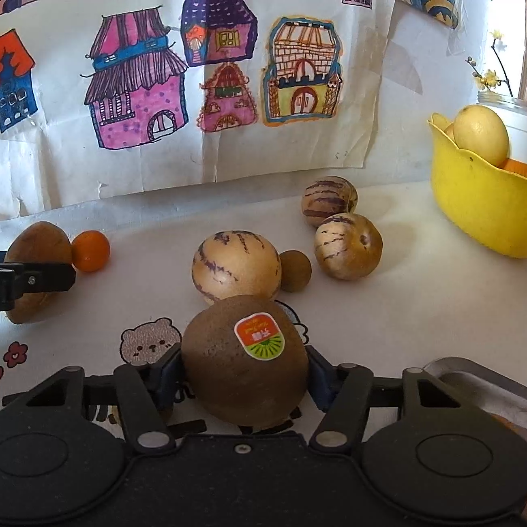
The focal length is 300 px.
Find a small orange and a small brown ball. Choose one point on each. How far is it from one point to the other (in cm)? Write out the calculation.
Small orange: at (90, 250), depth ≈ 20.4 cm
Small brown ball: at (294, 270), depth ≈ 19.5 cm
Difference across the image ≈ 14.7 cm
Depth difference = 20.4 − 19.5 = 0.9 cm
Total distance = √(difference across the image² + depth difference²) = √(14.7² + 0.9²) = 14.7 cm
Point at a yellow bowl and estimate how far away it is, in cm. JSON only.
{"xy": [490, 207], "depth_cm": 20.3}
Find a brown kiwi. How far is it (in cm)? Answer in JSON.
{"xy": [245, 361], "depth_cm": 10.5}
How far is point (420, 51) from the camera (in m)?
0.221
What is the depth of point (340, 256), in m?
0.191
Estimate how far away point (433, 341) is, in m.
0.171
